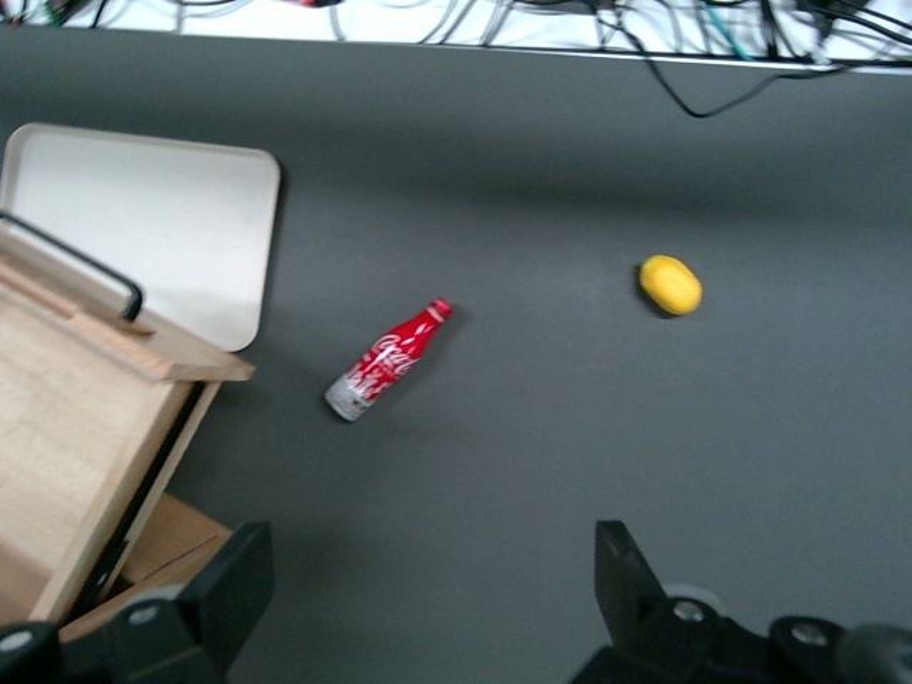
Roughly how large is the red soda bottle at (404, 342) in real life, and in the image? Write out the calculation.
Actual size ≈ 19.3 cm
Endpoints: (337, 411), (445, 302)
Size in the image = √((445 − 337)² + (411 − 302)²) = 153 px
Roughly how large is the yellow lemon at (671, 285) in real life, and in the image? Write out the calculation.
Actual size ≈ 8.5 cm
Endpoints: (646, 260), (695, 309)
Size in the image = √((695 − 646)² + (309 − 260)²) = 69 px
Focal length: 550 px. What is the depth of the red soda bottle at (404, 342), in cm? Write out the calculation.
Distance from the camera = focal length × actual size / size in the image = 550 × 19.3 / 153 = 69.4 cm
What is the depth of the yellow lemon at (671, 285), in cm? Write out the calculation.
Distance from the camera = focal length × actual size / size in the image = 550 × 8.5 / 69 = 67.8 cm
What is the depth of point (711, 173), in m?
0.711
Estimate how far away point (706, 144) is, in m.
0.711
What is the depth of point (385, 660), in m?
0.718
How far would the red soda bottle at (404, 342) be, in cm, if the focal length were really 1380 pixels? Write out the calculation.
Distance from the camera = focal length × actual size / size in the image = 1380 × 19.3 / 153 = 174.1 cm
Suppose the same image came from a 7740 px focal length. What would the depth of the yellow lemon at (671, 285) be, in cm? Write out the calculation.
Distance from the camera = focal length × actual size / size in the image = 7740 × 8.5 / 69 = 953.5 cm
